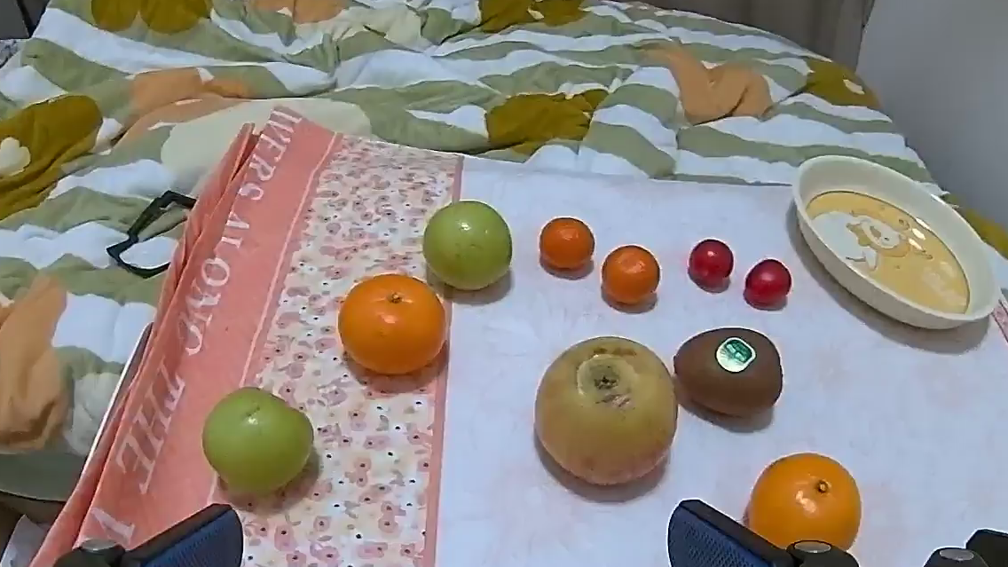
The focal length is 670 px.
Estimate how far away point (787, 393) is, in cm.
36.7
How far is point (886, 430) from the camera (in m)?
0.347
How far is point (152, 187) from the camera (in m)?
0.779
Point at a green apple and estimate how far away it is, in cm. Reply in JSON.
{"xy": [467, 247], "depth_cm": 38.6}
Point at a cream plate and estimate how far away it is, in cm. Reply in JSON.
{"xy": [886, 238], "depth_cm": 46.7}
